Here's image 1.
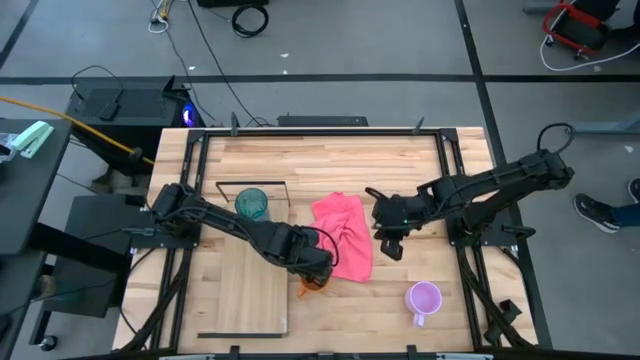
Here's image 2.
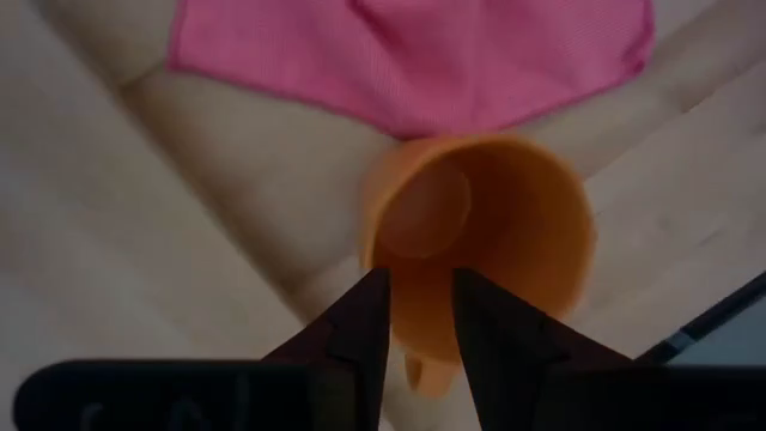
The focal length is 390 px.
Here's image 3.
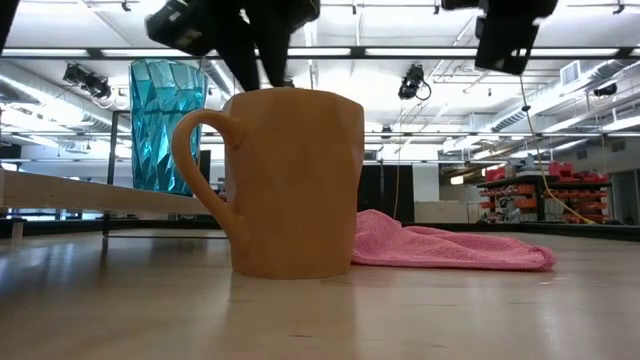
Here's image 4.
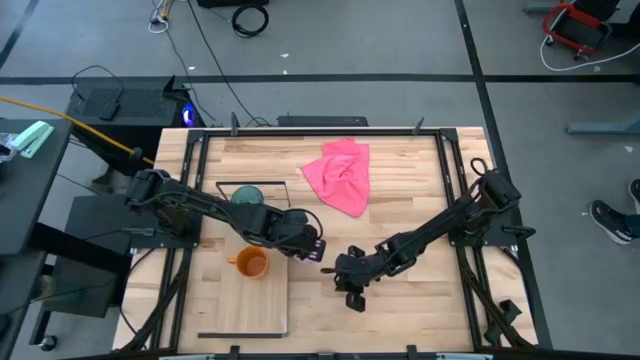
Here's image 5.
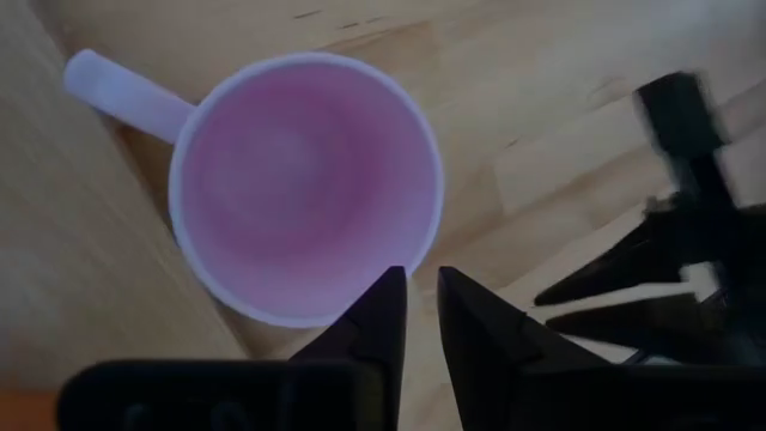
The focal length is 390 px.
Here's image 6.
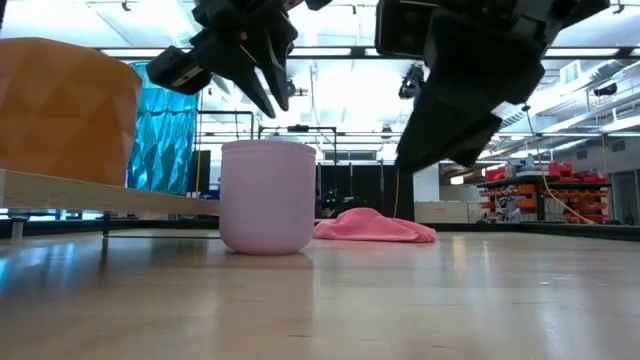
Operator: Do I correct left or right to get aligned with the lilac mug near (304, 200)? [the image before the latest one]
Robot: left
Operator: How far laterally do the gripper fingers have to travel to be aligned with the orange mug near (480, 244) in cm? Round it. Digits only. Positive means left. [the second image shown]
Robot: -4
